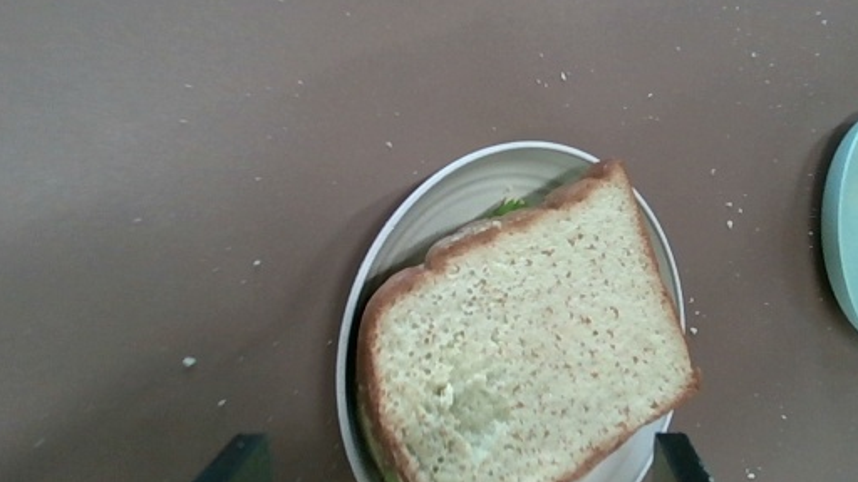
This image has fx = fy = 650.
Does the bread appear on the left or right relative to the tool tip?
right
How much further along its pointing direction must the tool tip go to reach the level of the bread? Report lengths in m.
0.097
